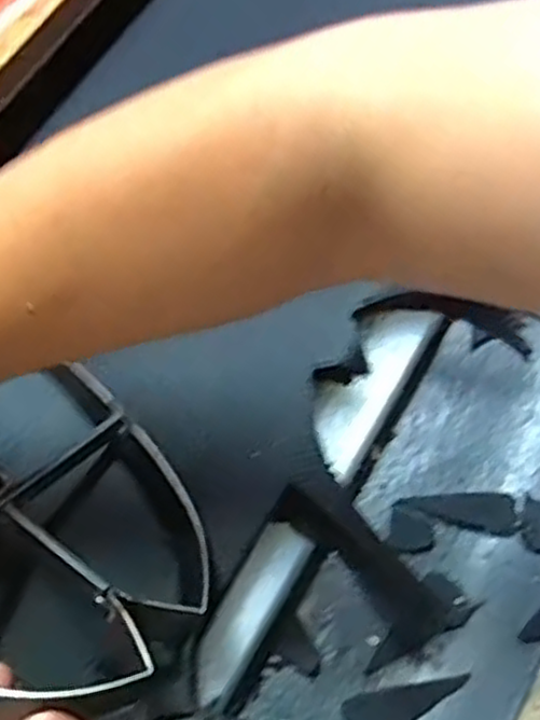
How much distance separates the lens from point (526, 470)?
0.472 m

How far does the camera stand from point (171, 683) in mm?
374

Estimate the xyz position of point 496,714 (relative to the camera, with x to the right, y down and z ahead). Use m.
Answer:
(0.118, 0.185, 0.390)

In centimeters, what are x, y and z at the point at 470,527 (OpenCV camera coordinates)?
(11.9, 10.0, 45.5)

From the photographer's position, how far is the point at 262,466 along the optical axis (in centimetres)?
42.4

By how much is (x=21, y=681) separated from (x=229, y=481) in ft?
0.467

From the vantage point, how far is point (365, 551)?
412mm

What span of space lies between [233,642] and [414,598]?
0.098 m

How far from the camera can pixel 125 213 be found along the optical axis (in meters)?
0.277

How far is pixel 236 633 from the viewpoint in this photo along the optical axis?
1.305ft

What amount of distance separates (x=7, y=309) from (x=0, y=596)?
172 millimetres

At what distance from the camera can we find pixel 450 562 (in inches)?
17.55

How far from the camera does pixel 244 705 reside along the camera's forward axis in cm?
42.4

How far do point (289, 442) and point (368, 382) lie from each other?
72 millimetres

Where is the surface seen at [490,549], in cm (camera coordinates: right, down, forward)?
(12.8, 11.0, 44.5)

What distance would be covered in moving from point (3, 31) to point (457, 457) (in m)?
0.378

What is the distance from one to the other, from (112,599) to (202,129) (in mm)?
201

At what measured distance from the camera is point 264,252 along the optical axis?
28.1cm
